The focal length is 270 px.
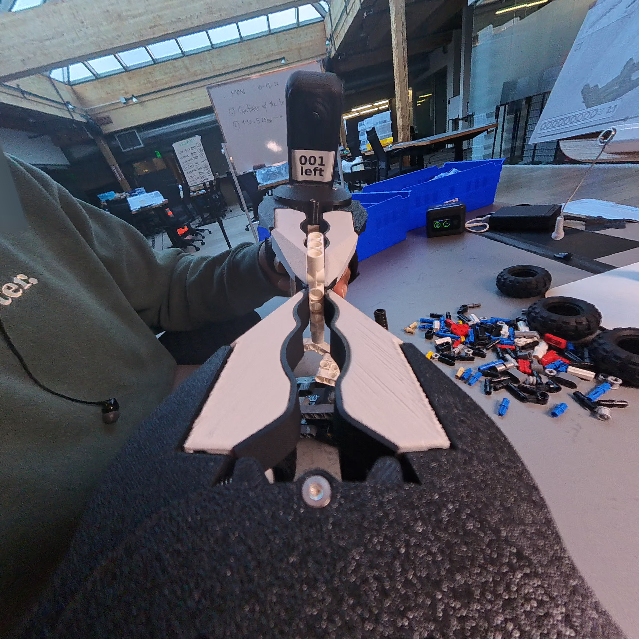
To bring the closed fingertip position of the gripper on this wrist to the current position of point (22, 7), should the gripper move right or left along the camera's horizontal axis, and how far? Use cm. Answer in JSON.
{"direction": "left", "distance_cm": 436.2}

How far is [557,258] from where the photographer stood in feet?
1.319

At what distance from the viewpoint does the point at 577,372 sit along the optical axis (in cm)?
22.5

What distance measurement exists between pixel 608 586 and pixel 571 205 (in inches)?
60.44

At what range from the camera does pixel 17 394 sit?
185 millimetres

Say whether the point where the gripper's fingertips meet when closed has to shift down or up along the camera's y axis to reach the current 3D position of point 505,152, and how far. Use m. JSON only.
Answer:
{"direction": "up", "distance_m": 2.990}

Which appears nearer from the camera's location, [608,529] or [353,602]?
[353,602]

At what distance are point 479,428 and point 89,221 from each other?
441 mm

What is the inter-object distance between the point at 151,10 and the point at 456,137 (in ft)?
15.343

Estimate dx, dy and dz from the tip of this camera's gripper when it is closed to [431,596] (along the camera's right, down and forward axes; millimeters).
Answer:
(17, 56, -113)

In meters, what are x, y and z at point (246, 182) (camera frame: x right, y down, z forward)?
(-0.779, -1.458, 2.847)

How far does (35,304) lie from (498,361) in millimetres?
412

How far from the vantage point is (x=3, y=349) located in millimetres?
192

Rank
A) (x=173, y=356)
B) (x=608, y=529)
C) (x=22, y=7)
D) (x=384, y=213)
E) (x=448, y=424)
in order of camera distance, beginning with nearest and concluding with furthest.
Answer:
(x=448, y=424) → (x=608, y=529) → (x=173, y=356) → (x=384, y=213) → (x=22, y=7)

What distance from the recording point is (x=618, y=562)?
0.136 meters

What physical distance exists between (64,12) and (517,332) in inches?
256.36

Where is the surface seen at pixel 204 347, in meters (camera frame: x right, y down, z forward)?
(-0.163, 0.040, 0.381)

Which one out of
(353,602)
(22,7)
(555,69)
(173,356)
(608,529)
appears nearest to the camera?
(353,602)

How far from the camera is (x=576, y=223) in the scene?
19.24 inches

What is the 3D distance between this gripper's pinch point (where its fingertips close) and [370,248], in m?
0.452

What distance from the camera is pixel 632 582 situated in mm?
130

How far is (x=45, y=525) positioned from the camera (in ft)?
0.570

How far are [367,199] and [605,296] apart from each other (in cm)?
51.3

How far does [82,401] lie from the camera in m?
0.225

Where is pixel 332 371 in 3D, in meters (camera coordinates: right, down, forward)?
(0.010, 0.037, 0.189)

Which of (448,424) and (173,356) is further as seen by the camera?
(173,356)

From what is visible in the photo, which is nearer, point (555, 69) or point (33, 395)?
point (33, 395)
